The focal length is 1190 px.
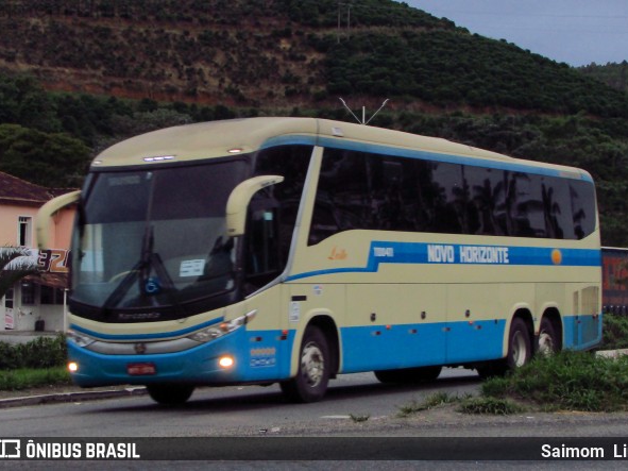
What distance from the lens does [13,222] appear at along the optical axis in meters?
48.7

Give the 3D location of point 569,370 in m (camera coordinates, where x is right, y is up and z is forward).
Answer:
(3.04, -1.61, 14.11)

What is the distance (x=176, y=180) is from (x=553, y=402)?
561 centimetres

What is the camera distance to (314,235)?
1645 centimetres

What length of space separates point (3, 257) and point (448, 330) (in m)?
7.97

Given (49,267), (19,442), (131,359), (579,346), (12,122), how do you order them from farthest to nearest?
(12,122) > (49,267) > (579,346) > (131,359) > (19,442)

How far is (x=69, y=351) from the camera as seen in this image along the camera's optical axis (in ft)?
51.9

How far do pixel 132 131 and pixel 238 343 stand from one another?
63.0m

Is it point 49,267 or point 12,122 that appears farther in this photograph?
point 12,122

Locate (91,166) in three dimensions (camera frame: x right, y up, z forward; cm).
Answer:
(-308, 96, 1645)

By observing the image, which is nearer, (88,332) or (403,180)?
(88,332)

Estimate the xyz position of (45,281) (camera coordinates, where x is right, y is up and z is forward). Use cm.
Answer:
(-1044, -177, 4607)

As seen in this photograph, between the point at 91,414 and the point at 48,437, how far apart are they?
3669 mm

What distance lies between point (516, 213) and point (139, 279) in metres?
8.80

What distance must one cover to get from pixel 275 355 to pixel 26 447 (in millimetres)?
4955

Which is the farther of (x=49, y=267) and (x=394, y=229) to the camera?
(x=49, y=267)

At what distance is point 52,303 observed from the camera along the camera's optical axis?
49451mm

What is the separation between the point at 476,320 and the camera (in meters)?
20.3

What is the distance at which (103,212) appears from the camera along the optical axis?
15.8 m

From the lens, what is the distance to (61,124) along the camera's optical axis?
258ft

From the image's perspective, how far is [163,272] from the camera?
15.1 meters

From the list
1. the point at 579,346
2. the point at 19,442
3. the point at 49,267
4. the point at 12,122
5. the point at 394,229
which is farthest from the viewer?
the point at 12,122

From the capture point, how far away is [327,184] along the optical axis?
16.8 m
